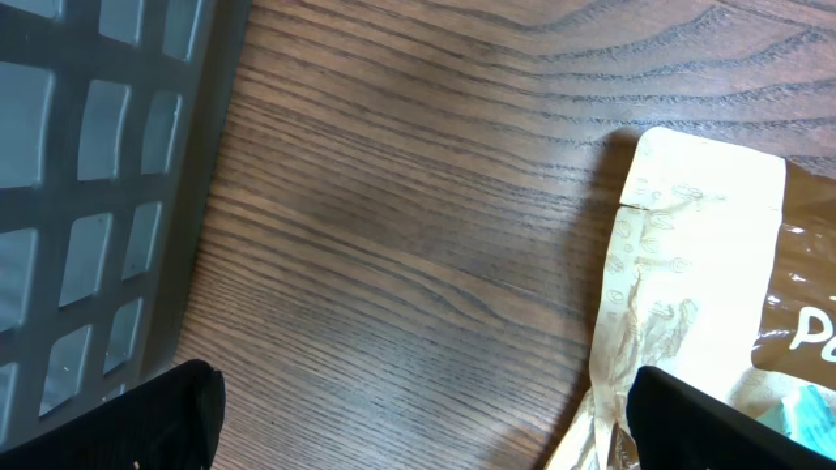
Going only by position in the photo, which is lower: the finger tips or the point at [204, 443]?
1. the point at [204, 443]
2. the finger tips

1. the point at [204, 443]

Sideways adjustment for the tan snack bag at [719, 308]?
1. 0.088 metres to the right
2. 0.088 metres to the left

1. 0.088 metres to the right

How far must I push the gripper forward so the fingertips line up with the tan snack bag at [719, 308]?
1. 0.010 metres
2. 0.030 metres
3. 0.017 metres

2. 0.030 metres

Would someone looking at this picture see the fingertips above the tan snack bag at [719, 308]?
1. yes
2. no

2. no

